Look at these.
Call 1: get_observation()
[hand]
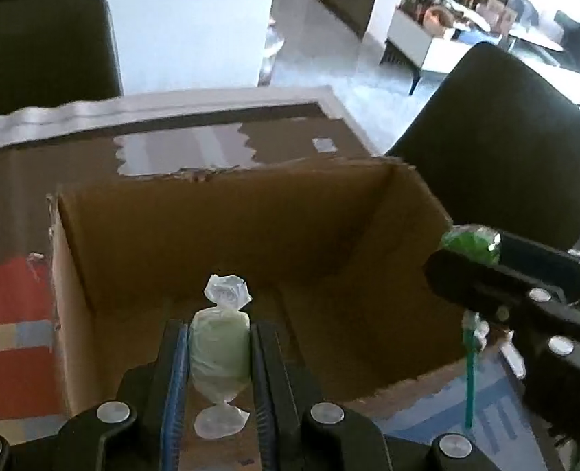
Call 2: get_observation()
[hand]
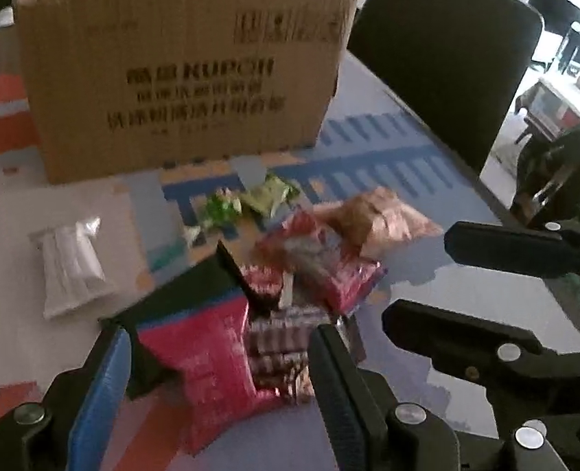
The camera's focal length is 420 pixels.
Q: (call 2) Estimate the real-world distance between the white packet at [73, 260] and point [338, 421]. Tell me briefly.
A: Straight line: 191 mm.
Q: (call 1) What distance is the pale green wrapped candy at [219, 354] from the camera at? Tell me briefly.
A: 113 mm.
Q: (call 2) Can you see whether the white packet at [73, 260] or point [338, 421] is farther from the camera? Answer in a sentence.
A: I'd go with the white packet at [73, 260].
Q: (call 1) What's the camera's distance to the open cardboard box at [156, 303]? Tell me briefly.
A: 322 mm or so.
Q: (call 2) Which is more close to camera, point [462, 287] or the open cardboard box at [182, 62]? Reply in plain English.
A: The open cardboard box at [182, 62], by the look of it.
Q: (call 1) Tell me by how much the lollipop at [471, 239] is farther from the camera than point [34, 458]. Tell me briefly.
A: About 89 mm.
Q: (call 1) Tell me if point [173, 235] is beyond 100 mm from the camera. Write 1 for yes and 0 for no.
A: 1
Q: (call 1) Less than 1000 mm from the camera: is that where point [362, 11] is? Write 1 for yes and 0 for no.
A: 0
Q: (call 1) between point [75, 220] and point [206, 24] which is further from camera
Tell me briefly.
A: Probably point [206, 24].
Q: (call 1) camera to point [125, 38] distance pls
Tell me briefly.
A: 1132 mm or so.
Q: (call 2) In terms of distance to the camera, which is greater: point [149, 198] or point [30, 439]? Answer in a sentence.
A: The more distant is point [149, 198].
